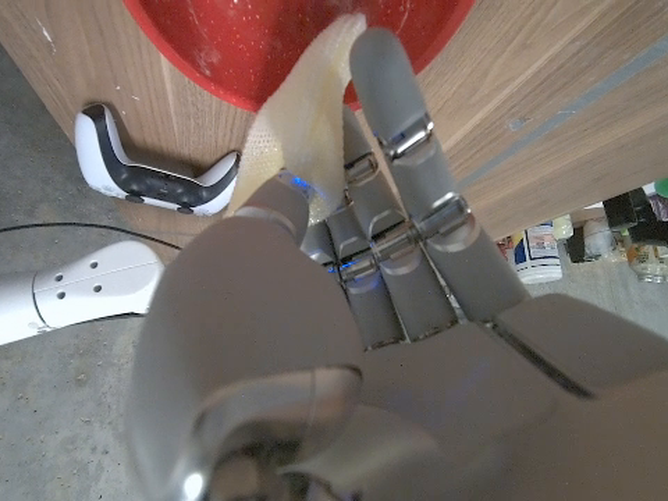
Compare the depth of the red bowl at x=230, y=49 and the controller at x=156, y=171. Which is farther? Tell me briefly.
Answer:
The farther one is the controller.
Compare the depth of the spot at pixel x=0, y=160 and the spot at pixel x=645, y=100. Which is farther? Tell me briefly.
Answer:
The farther one is the spot at pixel x=0, y=160.
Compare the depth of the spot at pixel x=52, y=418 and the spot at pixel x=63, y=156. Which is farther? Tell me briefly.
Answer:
The farther one is the spot at pixel x=63, y=156.
